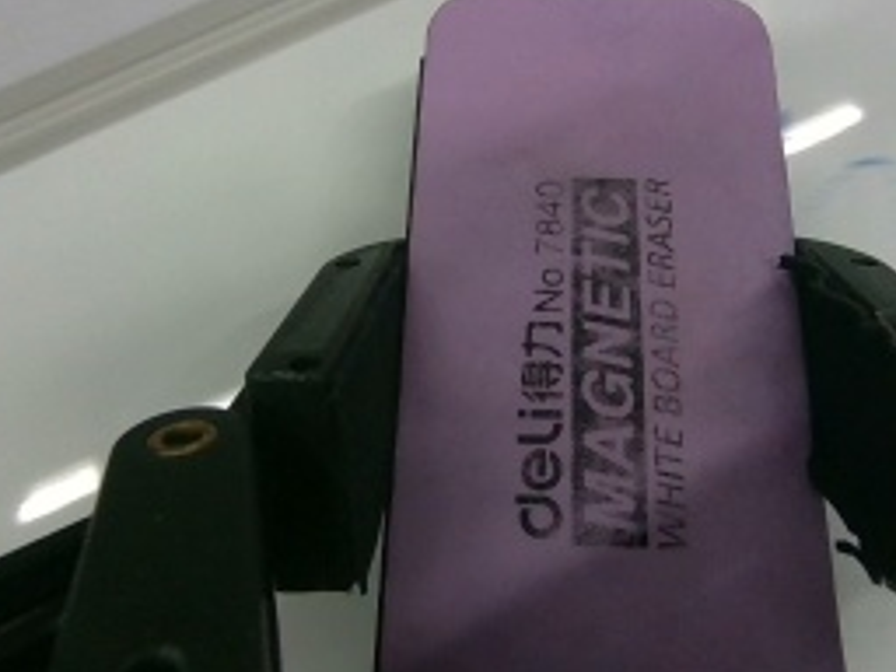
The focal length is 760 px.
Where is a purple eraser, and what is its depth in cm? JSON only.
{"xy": [610, 540], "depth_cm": 7.7}
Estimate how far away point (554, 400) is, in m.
0.08
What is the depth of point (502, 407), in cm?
8.2
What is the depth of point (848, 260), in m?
0.09
